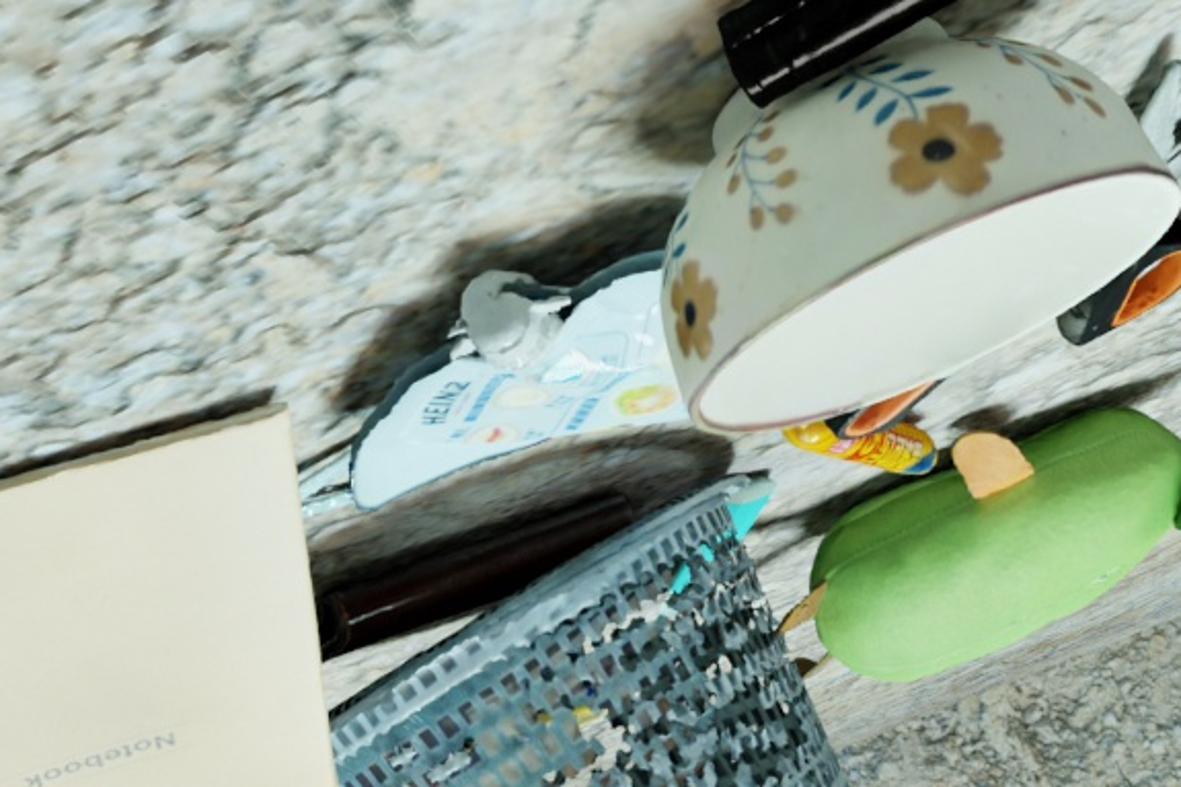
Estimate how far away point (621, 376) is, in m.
0.496
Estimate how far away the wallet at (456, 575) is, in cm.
74.1
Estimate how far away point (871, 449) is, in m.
0.725
